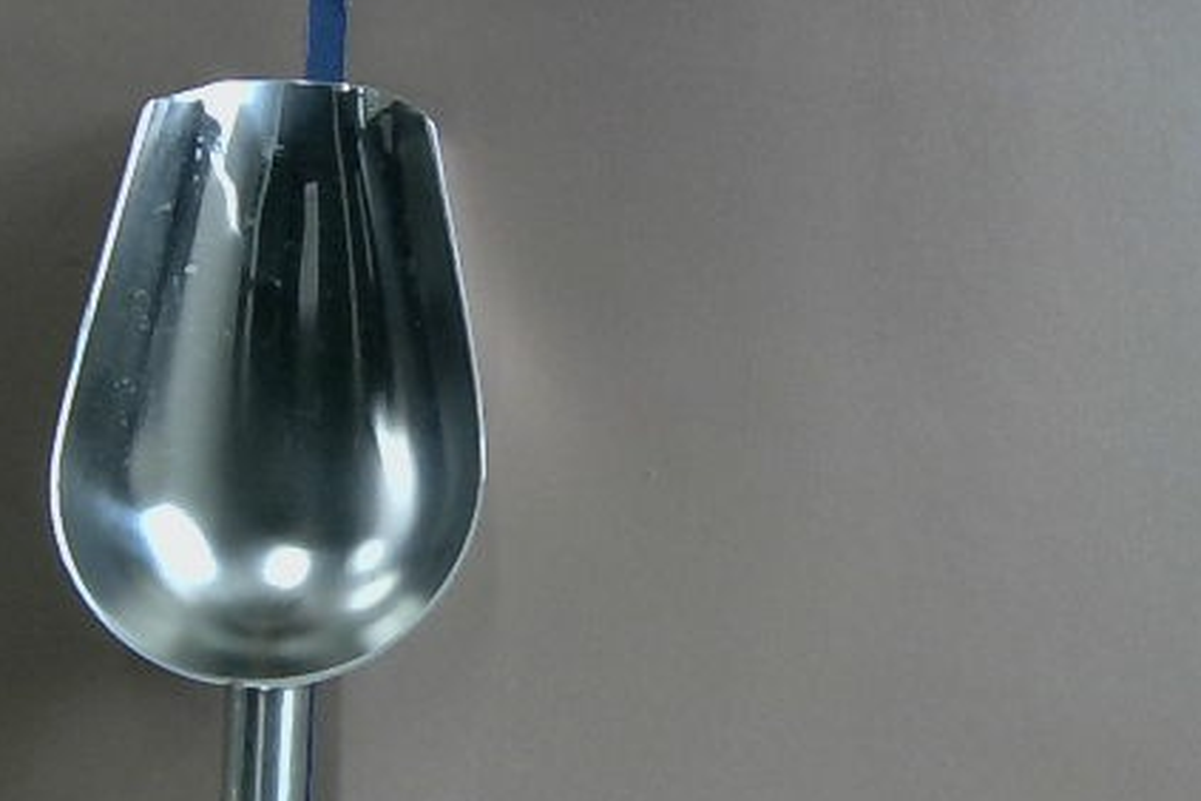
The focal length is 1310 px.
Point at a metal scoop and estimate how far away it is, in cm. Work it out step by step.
Location: (268, 478)
Edges: (56, 527), (429, 602)
Span in the image = sqrt((429 - 56)^2 + (602 - 527)^2) = 380 px
True span ≈ 8.7 cm
Depth = focal length * true span / span in the image = 1310 * 8.7 / 380 = 30.0 cm
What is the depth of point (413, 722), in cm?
34.6
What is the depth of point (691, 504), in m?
0.35
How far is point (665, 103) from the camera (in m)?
0.34
